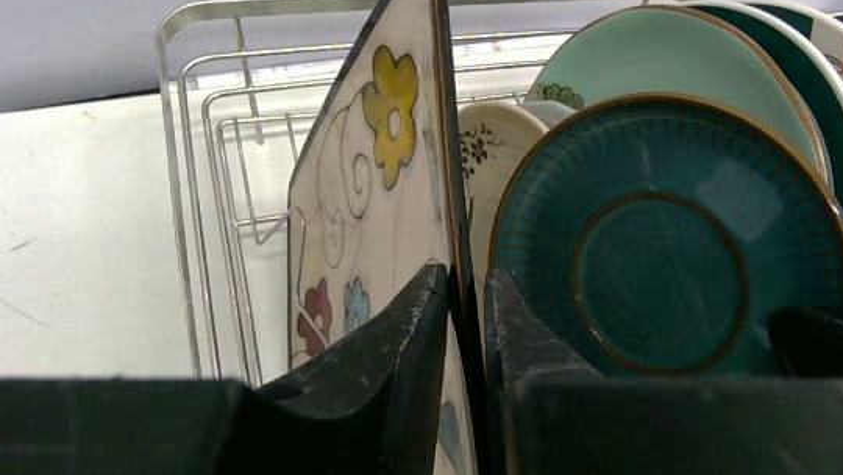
Q: Looking at the image, is the small blue-grey round plate @ (x=661, y=225) situated on the gripper's left or right?
A: The answer is right.
Q: How far does the green plate @ (x=643, y=49) sit from the gripper fingertips? Use centimetres.
A: Something like 19.6 centimeters.
Q: Suppose you drive the end effector forward by 8 centimeters. Would you still come up short of the small blue-grey round plate @ (x=661, y=225)? (yes/no)
A: No.
